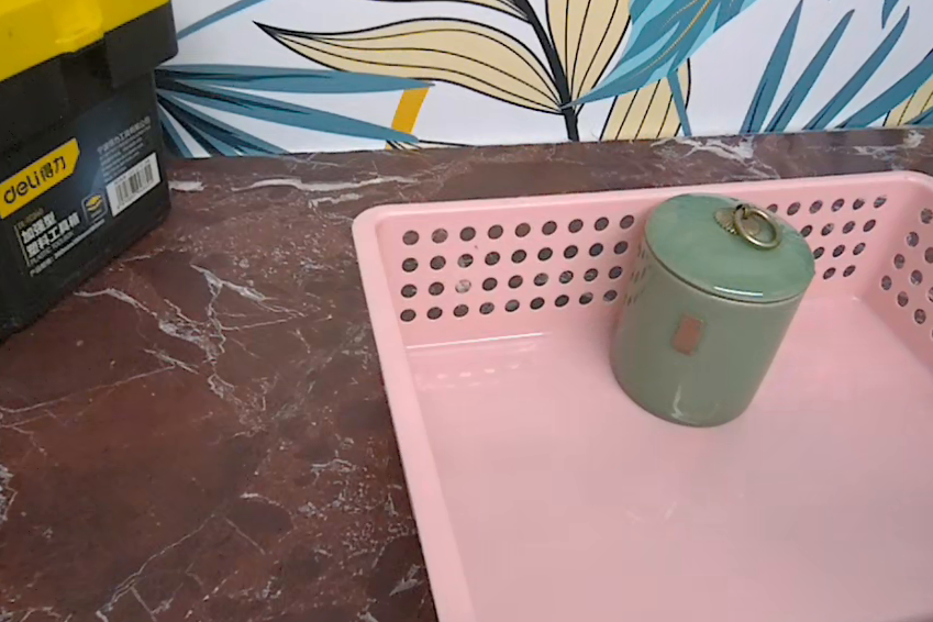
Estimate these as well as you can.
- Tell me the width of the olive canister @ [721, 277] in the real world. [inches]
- 2.9 inches.
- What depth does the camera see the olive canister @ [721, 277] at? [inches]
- 13.1 inches.
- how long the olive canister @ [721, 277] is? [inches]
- 4.2 inches.
